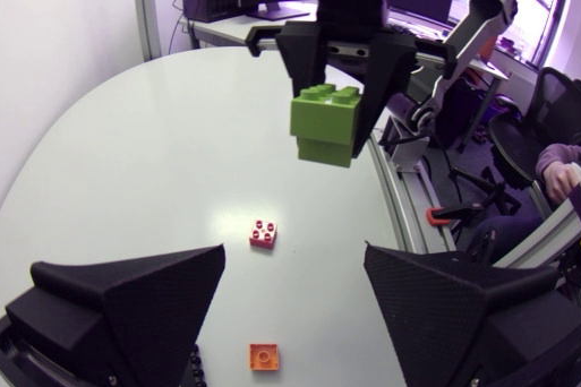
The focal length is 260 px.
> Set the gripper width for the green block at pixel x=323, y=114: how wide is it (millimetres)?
31 millimetres
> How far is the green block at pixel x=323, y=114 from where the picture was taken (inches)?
4.6 inches
